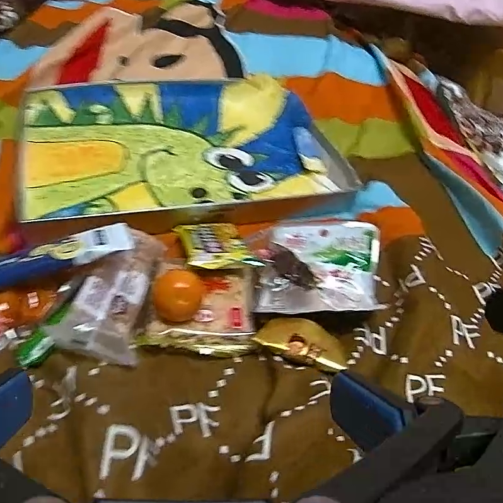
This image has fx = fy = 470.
- To push the long blue wrapper off the farther of the photo's left and right edges, which side of it do I poke, right or left? Return JSON.
- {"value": "left"}
- Suppose the small round orange fruit seen at 179,295 gets carried past the long blue wrapper to its far side. Would it go right or left across the image? Return JSON.
- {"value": "left"}
